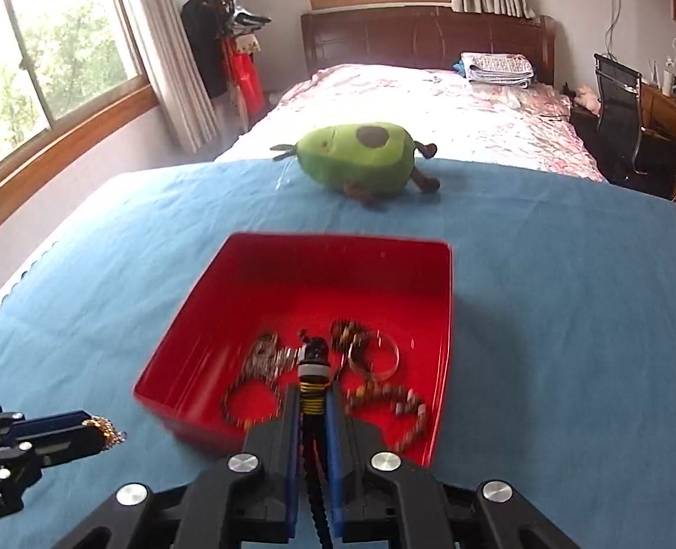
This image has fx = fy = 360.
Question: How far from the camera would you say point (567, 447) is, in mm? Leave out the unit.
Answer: 247

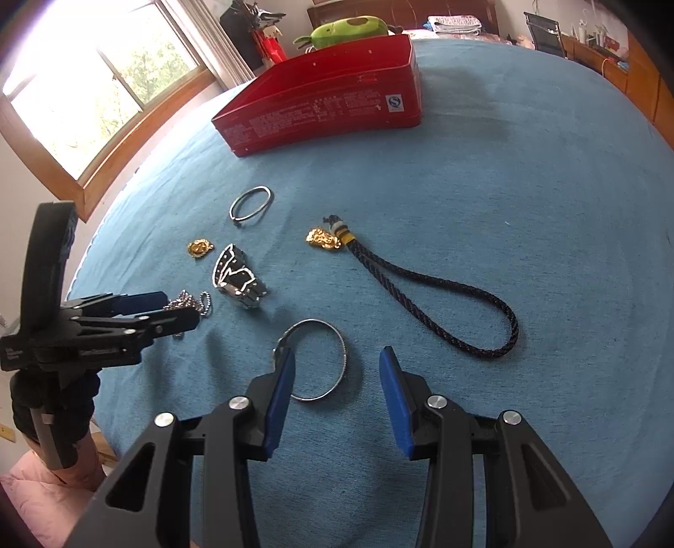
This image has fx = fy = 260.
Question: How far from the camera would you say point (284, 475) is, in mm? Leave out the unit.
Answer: 125

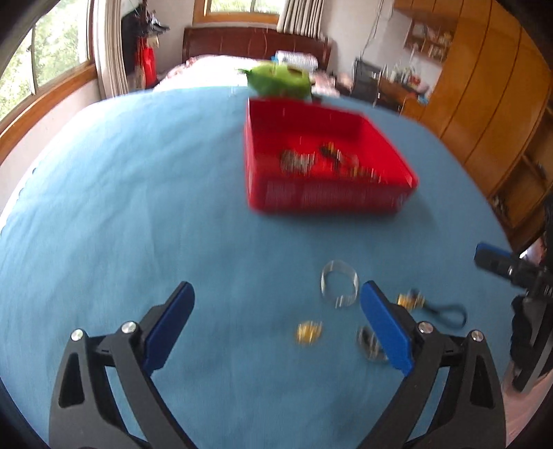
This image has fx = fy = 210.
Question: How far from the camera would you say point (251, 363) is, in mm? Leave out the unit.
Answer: 168

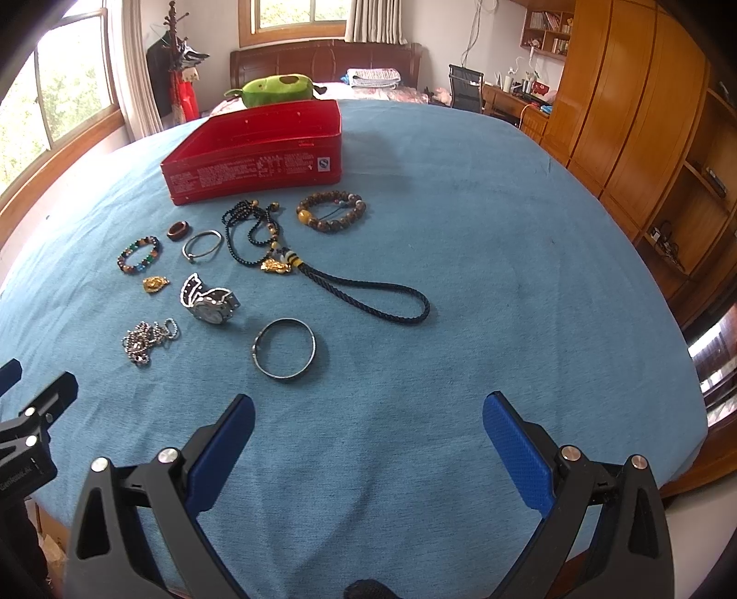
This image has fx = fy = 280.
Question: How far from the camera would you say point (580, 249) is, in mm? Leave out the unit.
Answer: 314

